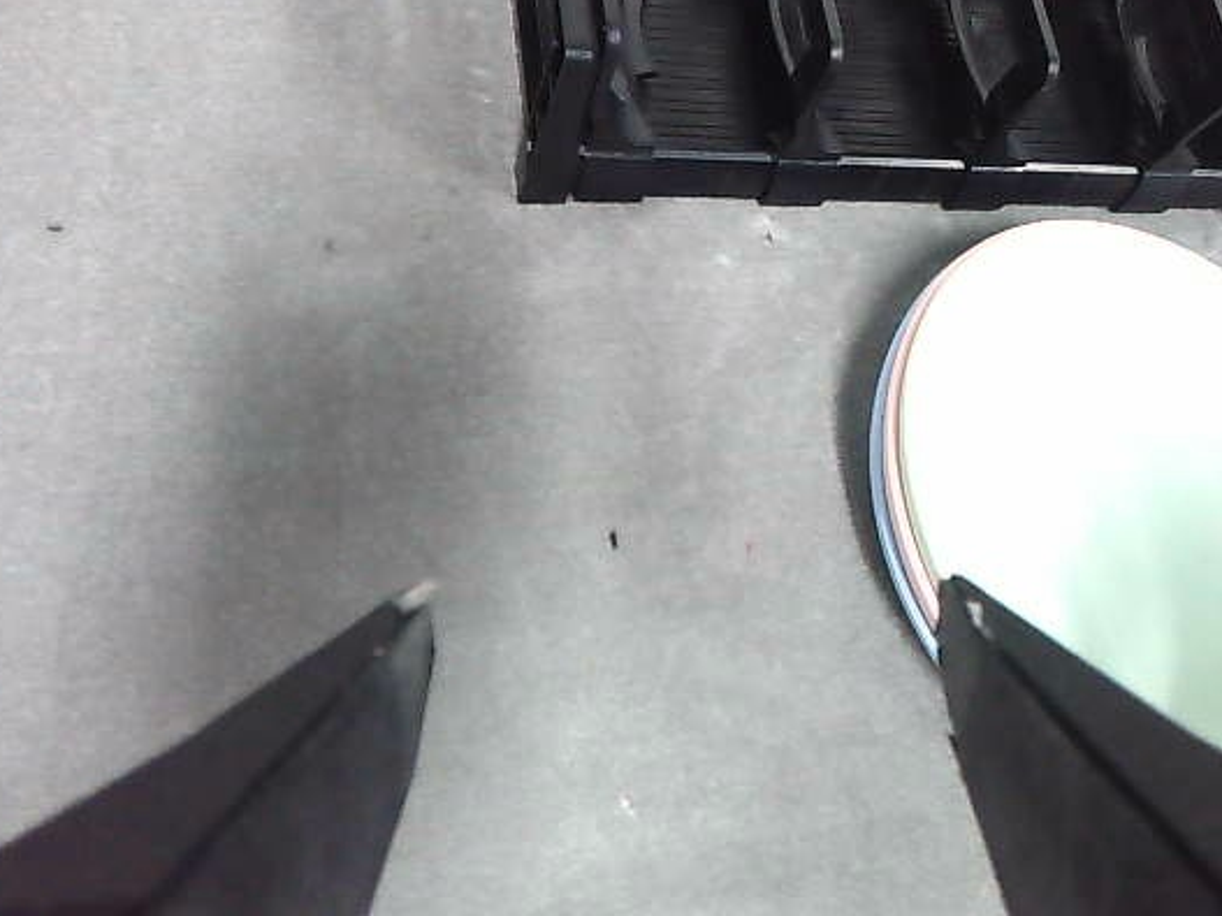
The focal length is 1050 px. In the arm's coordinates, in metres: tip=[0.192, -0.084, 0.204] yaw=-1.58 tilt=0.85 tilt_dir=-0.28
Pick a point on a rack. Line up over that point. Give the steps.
Rack: at (770, 52)
Spot straight below the gripper: (494, 759)
Offset right in the image ≈ 0.078 m
Offset up in the image ≈ 0.239 m
Image right, in the arm's axes = (cos(yaw), sin(yaw)) = (cos(-1.58), sin(-1.58)) = (-0.009, -1.000)
Image up, in the arm's axes = (-sin(yaw), cos(yaw)) = (1.000, -0.009)
Move = offset right × image right + offset up × image up = 0.078 × (-0.009, -1.000) + 0.239 × (1.000, -0.009) = (0.238, -0.080) m
Goal = tip + move = (0.192, -0.084) + (0.238, -0.080) = (0.430, -0.164) m
Length of the move = √(0.238² + (-0.080)²) = 0.251 m
Lined up before moving (within 0.02 m)? 0.251 ≥ 0.02, so no
